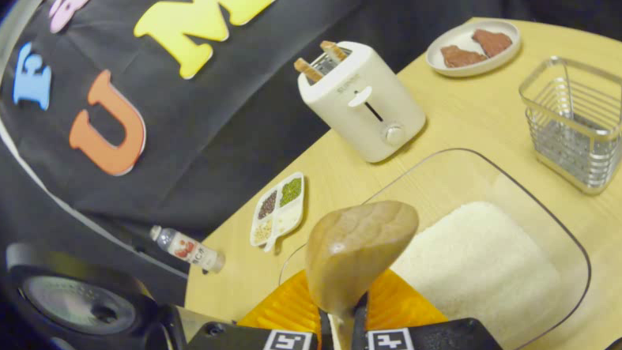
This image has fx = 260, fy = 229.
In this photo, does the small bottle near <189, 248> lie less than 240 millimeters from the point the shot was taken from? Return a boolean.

False

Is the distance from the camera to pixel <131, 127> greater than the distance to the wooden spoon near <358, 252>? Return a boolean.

True

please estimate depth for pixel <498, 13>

491 millimeters

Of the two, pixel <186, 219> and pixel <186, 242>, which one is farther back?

Pixel <186, 219>

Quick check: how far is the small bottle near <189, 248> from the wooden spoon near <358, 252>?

524 millimeters

